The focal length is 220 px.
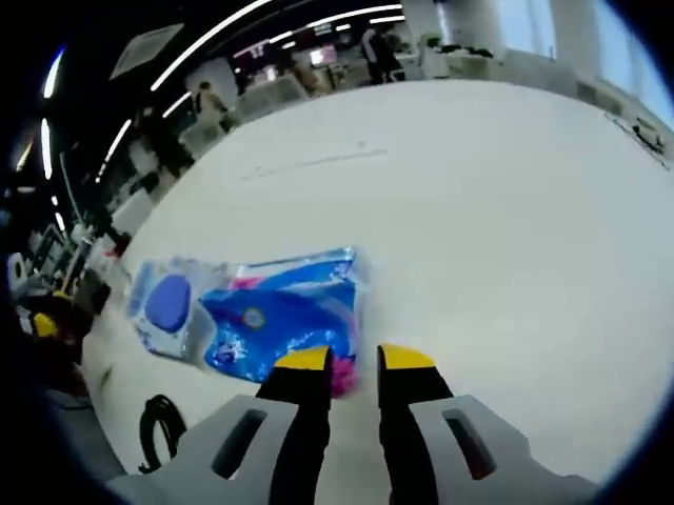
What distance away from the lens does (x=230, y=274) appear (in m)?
0.211

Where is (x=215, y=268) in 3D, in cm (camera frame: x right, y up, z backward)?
(-13.5, -2.2, -20.2)

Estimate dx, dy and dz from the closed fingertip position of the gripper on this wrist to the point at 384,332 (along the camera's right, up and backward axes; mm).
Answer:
(14, 0, -7)

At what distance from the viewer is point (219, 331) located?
14.8 centimetres

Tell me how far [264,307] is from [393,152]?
25.0 cm

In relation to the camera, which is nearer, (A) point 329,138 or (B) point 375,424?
(B) point 375,424

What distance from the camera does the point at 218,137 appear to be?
200.3 cm

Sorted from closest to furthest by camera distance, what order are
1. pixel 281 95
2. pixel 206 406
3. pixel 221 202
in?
1. pixel 206 406
2. pixel 221 202
3. pixel 281 95

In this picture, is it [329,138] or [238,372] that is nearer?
[238,372]

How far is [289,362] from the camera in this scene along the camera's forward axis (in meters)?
0.083

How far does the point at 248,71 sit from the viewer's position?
2.330 m

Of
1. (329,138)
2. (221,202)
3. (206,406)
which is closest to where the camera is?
(206,406)

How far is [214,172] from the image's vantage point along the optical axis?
491 millimetres

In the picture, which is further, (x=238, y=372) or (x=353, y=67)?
(x=353, y=67)

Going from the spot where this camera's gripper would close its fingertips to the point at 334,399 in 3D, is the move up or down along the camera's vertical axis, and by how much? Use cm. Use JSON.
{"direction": "down", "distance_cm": 3.8}

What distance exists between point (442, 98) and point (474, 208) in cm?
42.5

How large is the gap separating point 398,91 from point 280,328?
692mm

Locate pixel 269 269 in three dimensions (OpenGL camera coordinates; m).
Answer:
(-0.072, -0.021, -0.201)

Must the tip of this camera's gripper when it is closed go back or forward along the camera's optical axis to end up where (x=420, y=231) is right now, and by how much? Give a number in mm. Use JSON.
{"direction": "forward", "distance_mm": 52}

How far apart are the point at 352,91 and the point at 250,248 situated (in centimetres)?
75.4

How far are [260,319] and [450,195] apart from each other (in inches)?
7.86

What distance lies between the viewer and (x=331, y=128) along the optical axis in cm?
41.5

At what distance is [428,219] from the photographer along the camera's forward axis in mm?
187

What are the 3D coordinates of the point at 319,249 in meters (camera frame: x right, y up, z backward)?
(-0.024, -0.002, -0.199)

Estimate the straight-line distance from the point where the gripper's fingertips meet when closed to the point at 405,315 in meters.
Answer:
0.032

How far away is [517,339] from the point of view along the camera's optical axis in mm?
101

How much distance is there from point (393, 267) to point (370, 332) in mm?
53
